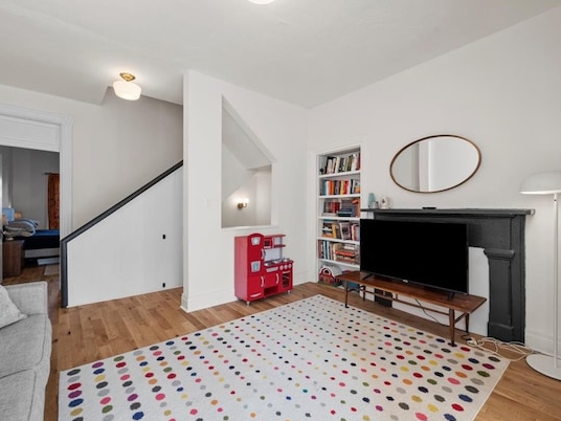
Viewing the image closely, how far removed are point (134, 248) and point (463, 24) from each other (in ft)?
14.3

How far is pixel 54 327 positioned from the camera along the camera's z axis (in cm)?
271

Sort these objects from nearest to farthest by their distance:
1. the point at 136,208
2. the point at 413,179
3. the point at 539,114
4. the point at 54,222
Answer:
the point at 539,114
the point at 413,179
the point at 136,208
the point at 54,222

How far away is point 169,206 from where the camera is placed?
158 inches

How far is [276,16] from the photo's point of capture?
226 cm

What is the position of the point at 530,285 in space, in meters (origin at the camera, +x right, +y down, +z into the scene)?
(2.13, 0.64, 2.42)

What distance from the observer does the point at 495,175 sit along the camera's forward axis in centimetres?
259

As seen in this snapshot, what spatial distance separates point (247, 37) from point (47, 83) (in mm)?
2814

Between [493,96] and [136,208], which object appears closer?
[493,96]

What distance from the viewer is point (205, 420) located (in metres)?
1.57

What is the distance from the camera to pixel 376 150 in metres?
3.51

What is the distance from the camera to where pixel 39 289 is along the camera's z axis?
2.01 metres

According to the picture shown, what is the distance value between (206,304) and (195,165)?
1639 millimetres

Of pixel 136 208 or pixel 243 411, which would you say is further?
pixel 136 208

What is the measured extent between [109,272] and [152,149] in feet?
7.69

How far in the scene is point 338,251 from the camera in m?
4.09

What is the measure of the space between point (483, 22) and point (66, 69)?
168 inches

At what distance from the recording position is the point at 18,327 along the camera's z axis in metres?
1.72

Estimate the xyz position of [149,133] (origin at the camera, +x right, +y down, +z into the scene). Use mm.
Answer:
(-2346, -1373, 4856)

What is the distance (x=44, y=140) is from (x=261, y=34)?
3.57m

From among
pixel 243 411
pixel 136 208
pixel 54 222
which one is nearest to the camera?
pixel 243 411

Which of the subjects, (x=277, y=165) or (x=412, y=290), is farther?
(x=277, y=165)

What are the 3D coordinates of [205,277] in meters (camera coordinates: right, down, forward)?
(-0.90, 0.80, 3.32)
